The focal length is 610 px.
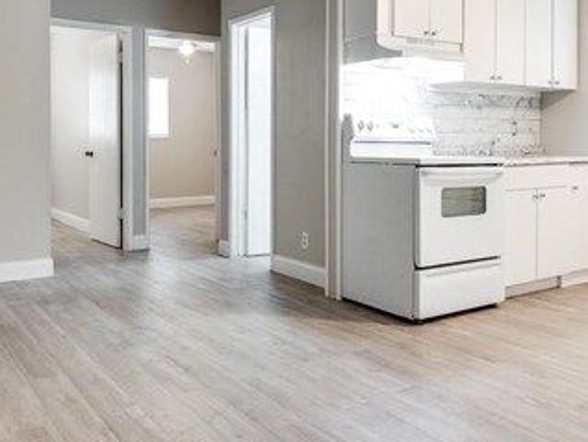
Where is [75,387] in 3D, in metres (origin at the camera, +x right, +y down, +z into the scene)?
(-0.90, 0.67, 2.51)

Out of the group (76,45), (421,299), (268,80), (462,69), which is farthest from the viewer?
(76,45)

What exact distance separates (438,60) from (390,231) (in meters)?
1.21

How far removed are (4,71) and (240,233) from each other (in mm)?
2315

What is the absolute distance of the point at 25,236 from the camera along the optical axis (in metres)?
4.34

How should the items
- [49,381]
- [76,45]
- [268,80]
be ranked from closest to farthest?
[49,381]
[268,80]
[76,45]

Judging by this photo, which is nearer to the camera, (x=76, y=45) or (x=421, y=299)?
(x=421, y=299)

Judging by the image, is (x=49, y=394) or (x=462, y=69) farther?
(x=462, y=69)

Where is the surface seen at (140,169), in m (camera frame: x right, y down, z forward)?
(-1.46, -0.49, 5.65)

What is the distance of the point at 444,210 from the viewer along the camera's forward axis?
348 cm

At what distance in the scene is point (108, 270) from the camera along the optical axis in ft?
15.6

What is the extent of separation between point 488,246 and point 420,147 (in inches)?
38.4

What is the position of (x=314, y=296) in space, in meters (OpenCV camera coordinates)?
(0.13, 0.48, 4.06)

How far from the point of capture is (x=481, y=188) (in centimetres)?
366

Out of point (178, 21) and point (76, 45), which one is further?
point (76, 45)

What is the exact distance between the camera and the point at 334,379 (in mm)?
2637

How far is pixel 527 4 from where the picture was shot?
4391 millimetres

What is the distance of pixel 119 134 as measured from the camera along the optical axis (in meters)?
5.61

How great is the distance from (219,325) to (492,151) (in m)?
2.71

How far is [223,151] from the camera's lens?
535 centimetres

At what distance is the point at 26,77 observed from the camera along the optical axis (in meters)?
4.23

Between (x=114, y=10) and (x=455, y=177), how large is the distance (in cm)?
359

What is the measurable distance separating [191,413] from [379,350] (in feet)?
3.52
